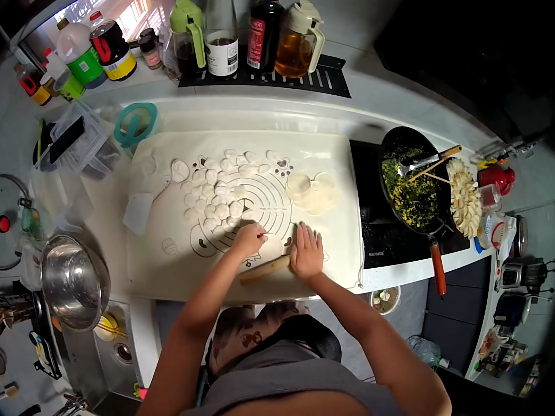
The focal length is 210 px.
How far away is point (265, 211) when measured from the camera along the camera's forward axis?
0.600 metres

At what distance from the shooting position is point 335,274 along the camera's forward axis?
1.969 feet

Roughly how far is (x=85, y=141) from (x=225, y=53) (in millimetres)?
490

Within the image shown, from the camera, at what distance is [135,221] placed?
0.514 meters

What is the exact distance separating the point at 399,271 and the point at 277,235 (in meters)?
0.467

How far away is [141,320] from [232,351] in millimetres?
298

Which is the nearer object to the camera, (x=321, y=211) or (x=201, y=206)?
(x=201, y=206)

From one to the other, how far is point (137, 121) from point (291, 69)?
0.457 meters

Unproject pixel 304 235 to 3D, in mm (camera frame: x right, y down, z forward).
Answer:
(75, 74, 580)

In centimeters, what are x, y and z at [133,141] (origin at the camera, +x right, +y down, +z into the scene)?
(-40.7, -19.5, 48.8)

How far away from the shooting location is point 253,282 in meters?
0.540

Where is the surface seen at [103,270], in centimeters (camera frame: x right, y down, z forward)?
(-47.9, 17.8, 43.0)

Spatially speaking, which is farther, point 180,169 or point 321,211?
point 321,211

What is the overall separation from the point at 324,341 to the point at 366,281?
266 mm

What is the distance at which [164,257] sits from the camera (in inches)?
20.42

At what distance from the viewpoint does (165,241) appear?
52.8 cm

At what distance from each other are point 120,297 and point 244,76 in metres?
0.697

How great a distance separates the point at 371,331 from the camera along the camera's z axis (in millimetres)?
328

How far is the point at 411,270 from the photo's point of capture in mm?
666

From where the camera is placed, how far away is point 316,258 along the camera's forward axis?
1.791 feet
